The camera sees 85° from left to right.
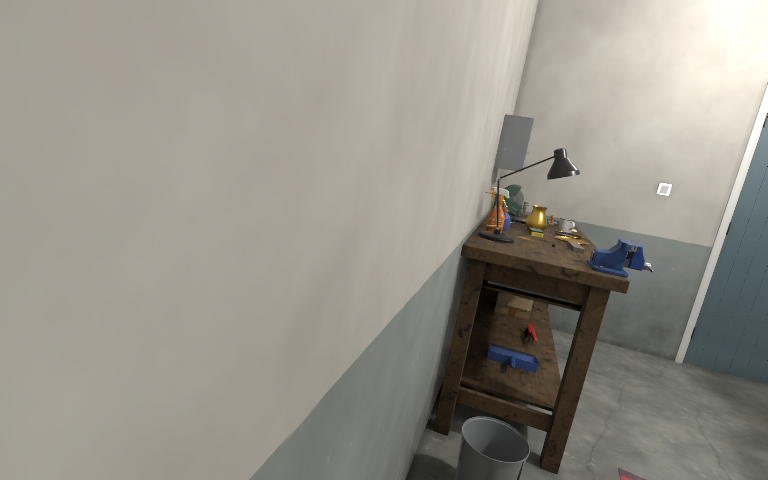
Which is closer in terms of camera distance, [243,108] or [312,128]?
[243,108]

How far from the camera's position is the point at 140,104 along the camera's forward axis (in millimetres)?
191

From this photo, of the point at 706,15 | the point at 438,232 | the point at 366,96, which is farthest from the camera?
the point at 706,15

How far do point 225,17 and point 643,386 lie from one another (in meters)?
3.207

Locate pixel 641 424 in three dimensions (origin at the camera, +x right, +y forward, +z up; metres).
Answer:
(1.378, 2.256, -0.987)

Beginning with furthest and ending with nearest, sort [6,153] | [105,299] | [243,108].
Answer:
1. [243,108]
2. [105,299]
3. [6,153]

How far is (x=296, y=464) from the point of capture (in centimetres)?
47.8

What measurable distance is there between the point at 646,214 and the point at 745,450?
5.193 ft

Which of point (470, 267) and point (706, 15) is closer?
point (470, 267)

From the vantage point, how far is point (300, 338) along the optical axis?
41.3cm

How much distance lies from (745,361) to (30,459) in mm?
4076

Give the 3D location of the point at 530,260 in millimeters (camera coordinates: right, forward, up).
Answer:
(568, 1636, -80)

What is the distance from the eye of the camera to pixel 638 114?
303.1 centimetres

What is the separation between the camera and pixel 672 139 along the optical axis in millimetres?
2990

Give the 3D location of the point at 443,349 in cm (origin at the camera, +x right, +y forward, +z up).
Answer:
(27.6, 195.2, -50.7)

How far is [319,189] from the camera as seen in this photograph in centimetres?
38.2

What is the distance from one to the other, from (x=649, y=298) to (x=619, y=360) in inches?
21.53

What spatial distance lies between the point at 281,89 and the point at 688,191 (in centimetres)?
353.1

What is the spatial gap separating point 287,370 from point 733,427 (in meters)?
3.011

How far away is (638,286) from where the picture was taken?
3200mm

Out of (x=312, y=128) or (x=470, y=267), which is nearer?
(x=312, y=128)

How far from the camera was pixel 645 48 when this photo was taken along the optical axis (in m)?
2.958

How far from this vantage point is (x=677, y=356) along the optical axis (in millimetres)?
3178
